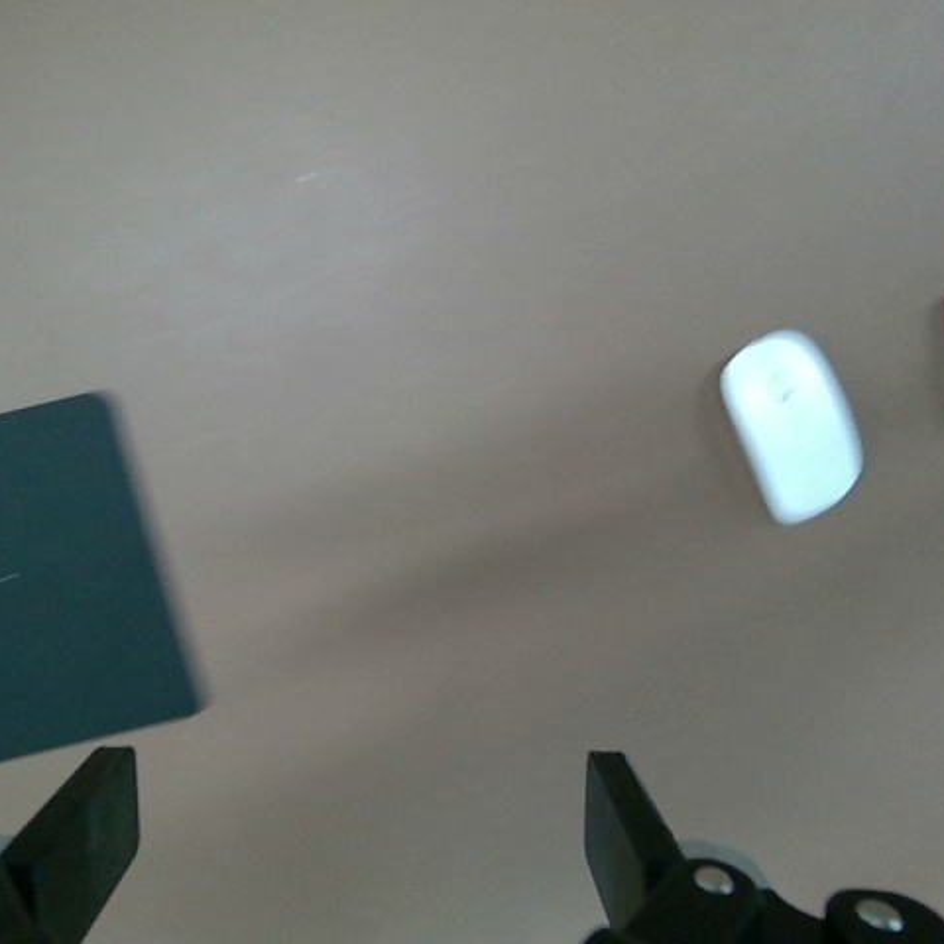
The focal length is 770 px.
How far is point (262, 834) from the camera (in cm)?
49.8
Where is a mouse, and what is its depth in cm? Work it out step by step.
Pixel: (783, 394)
Edges: (760, 339), (829, 509)
Apparent size = sqrt((829 - 760)^2 + (509 - 339)^2) = 183 px
True size: about 11.2 cm
Depth = focal length * true size / apparent size = 770 * 11.2 / 183 = 47.1 cm
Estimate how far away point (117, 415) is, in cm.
44.5
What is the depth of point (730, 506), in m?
0.474
